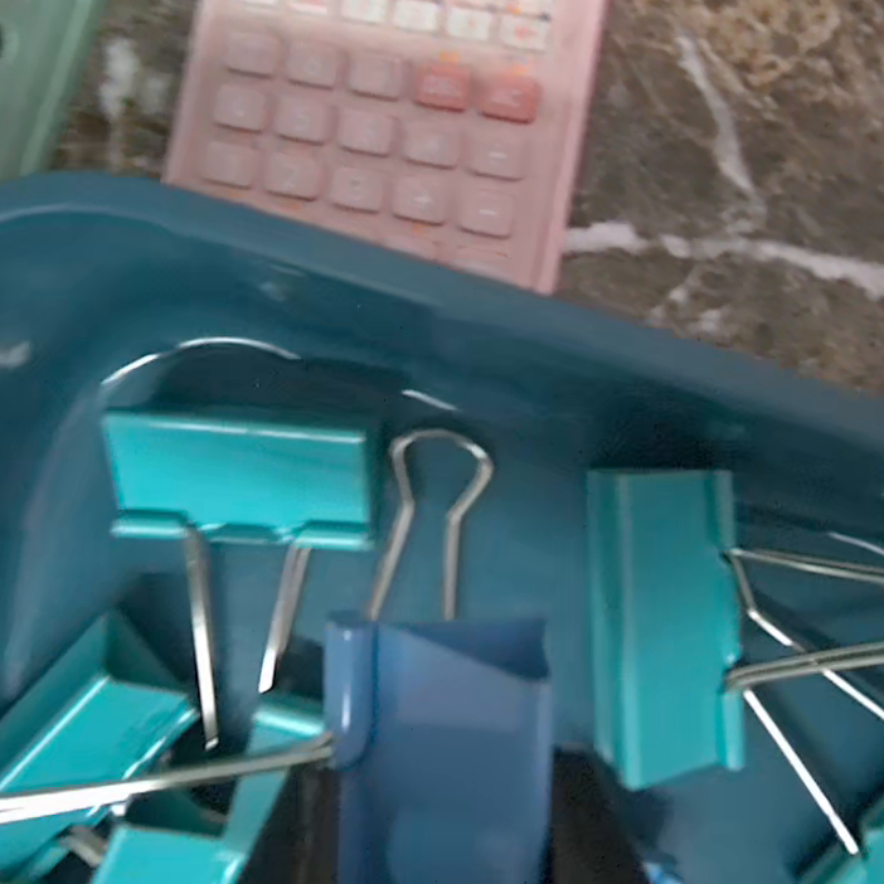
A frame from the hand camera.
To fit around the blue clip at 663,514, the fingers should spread 2.7cm.
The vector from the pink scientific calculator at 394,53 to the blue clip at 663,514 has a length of 9.6cm.
